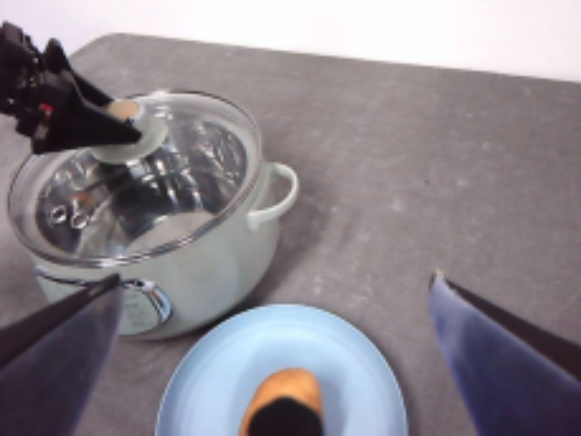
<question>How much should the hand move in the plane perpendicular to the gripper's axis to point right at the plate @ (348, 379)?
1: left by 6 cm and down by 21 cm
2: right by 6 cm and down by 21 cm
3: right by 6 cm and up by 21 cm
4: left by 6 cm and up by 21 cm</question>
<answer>2: right by 6 cm and down by 21 cm</answer>
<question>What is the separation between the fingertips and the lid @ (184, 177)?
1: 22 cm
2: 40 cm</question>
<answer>2: 40 cm</answer>
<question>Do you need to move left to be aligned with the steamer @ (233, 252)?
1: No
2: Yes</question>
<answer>2: Yes</answer>
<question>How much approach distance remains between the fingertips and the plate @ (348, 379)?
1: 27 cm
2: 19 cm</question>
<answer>2: 19 cm</answer>
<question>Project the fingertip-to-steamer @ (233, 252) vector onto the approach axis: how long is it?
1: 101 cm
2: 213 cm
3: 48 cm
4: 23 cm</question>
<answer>4: 23 cm</answer>
